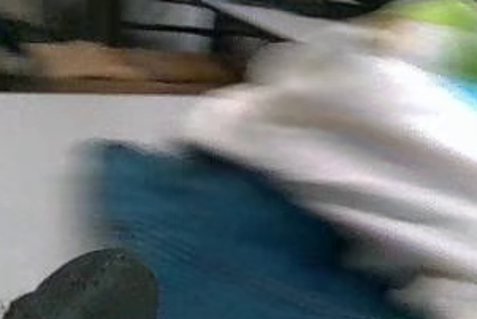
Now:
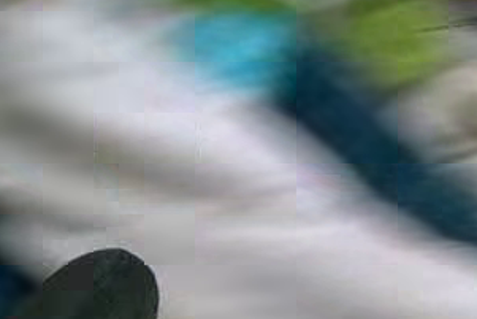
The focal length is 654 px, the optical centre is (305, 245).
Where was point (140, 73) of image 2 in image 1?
[476, 123]
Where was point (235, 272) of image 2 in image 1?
out of view
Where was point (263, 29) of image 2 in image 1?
out of view
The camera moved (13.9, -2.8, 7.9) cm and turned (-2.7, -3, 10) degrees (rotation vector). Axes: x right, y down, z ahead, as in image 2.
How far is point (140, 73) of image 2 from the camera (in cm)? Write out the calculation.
Same point in image 1: (476, 123)
Lens distortion: small
With the camera's turn undone = (476, 123) rotated by (2.7, 3, -10) degrees = (488, 57)
Disparity in x = 488 - 140 = 348 px
Pixels from centre = 488 - 305 = 183 px
Depth = (focal length * move right - pixels from centre * move ahead) / disparity = (654 * 13.9 - 183 * 7.9) / 348 = (9090.6 - 1445.7) / 348 = 7644.9 / 348 = 22.0 cm
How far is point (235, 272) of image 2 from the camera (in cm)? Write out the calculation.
Same point in image 1: out of view, so can't triangulate
Depth: about 17.9 cm
